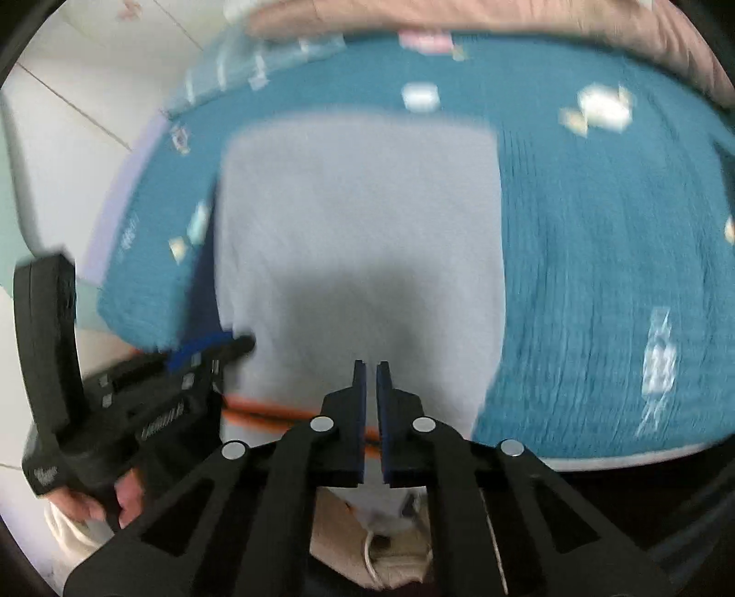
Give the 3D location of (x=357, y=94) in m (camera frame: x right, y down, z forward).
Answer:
(-0.015, -0.278, 0.307)

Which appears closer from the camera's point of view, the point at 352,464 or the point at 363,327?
the point at 352,464

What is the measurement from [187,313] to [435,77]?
429 millimetres

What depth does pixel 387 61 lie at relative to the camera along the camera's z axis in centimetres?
31.3

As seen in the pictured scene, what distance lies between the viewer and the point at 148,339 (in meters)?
0.309

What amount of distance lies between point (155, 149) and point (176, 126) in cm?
7.8

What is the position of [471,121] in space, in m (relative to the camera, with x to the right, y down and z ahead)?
(0.107, -0.187, 0.237)

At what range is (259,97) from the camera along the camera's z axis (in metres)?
0.388

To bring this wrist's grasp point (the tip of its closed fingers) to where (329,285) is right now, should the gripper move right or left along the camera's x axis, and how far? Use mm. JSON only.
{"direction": "left", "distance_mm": 31}

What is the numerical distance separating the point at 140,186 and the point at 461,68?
2.179 ft

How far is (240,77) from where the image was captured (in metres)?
0.414

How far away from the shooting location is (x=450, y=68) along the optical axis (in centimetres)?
27.1

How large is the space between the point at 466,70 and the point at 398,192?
239mm

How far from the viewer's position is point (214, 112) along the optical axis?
0.431m

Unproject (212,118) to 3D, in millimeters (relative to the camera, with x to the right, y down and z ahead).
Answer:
(-321, -376, 425)

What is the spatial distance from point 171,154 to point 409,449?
672mm

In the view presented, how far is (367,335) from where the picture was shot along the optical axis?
0.194 meters

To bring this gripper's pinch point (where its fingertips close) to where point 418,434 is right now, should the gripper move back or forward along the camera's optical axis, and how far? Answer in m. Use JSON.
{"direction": "back", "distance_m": 0.053}

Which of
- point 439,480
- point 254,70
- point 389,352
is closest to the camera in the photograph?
point 439,480

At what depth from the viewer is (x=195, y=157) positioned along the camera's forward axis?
39.6 centimetres

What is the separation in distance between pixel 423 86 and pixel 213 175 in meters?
0.322

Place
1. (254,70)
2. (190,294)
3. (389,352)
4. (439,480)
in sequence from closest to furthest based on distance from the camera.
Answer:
(439,480), (389,352), (190,294), (254,70)

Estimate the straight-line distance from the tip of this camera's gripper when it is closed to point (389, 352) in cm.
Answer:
5.9

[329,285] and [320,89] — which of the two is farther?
[320,89]

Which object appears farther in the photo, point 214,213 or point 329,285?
point 214,213

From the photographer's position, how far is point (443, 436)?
0.244 feet

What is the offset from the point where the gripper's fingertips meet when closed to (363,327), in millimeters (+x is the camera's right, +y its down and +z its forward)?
(-5, -18, 68)
